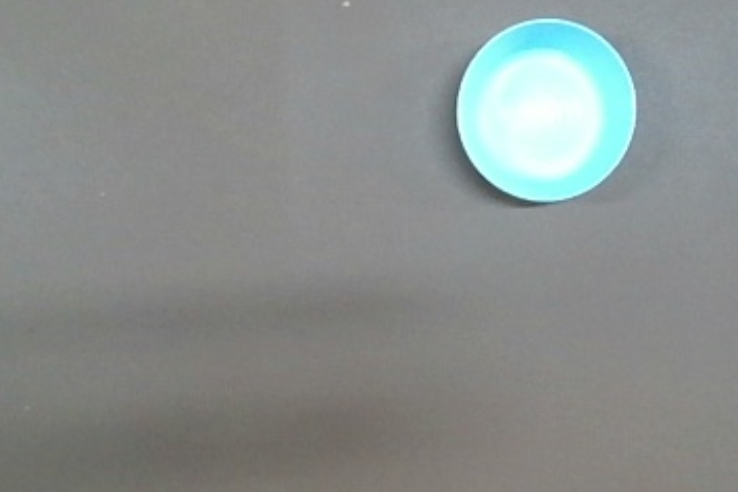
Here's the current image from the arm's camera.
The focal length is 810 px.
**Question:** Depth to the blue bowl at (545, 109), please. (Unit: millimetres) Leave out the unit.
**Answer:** 576

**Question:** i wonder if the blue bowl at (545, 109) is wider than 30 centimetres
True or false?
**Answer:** false

